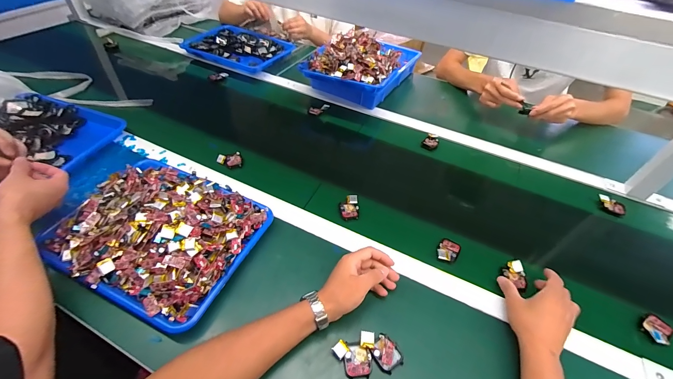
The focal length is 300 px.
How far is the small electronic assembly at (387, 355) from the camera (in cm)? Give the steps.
Opposite edges: (377, 335), (402, 363)
Real size ≈ 5.5 cm
Apparent size = √((402 − 377)² + (363 − 335)²) = 38 px
Distance from the camera = focal length × real size ÷ apparent size = 300 × 5.5 ÷ 38 = 43.4 cm
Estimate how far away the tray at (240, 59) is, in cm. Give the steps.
Opposite edges: (179, 45), (296, 46)
Real size ≈ 41.5 cm
Apparent size = √((296 − 179)² + (46 − 45)²) = 117 px
Distance from the camera = focal length × real size ÷ apparent size = 300 × 41.5 ÷ 117 = 106.4 cm
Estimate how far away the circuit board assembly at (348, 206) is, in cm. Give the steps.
Opposite edges: (349, 194), (349, 220)
Real size ≈ 5.3 cm
Apparent size = 220 − 194 = 26 px
Distance from the camera = focal length × real size ÷ apparent size = 300 × 5.3 ÷ 26 = 61.2 cm
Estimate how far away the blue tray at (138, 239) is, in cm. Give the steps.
Opposite edges: (83, 200), (225, 284)
Real size ≈ 28.8 cm
Apparent size = √((225 − 83)² + (284 − 200)²) = 165 px
Distance from the camera = focal length × real size ÷ apparent size = 300 × 28.8 ÷ 165 = 52.4 cm
